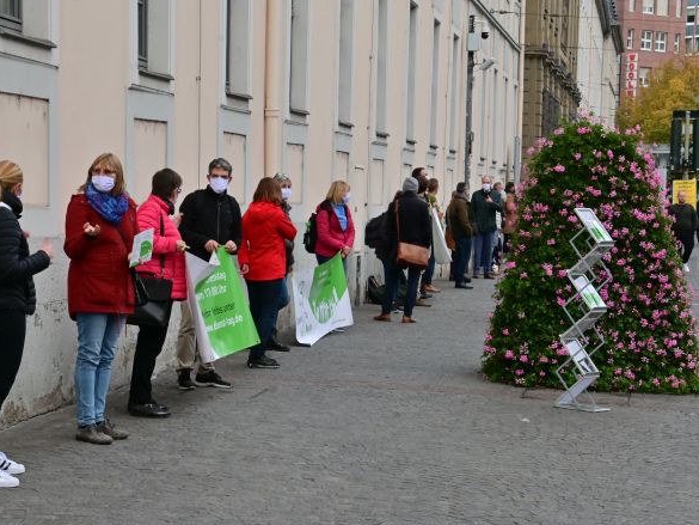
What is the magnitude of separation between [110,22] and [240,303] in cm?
244

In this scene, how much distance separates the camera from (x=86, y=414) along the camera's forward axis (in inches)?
309

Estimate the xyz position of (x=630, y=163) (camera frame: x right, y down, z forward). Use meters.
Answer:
(2.34, -0.83, 10.86)

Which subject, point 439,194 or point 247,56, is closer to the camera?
point 247,56

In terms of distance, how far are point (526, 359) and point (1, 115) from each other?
4779mm

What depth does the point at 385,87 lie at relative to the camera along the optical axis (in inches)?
832

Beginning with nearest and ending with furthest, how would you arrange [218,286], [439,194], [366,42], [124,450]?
[124,450] < [218,286] < [366,42] < [439,194]

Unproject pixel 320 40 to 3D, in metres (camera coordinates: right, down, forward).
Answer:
(-0.37, -2.90, 16.88)

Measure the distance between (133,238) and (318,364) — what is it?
4461mm

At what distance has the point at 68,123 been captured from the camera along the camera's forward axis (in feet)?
30.7

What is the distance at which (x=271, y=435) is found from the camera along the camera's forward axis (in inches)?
328

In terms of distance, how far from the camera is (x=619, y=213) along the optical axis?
10.7 meters

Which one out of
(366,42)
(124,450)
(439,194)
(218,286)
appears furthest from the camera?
(439,194)

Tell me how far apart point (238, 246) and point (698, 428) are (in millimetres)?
3768

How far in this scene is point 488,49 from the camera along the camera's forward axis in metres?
33.8

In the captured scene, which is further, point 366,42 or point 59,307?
point 366,42

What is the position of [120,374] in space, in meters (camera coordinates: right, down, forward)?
(-1.81, 0.89, 10.19)

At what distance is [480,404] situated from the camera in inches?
390

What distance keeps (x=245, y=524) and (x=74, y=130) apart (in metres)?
4.29

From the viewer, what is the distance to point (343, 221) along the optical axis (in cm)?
1466

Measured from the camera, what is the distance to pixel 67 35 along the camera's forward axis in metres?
9.34

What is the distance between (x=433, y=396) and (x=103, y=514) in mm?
4432

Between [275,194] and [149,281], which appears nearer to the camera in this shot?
[149,281]
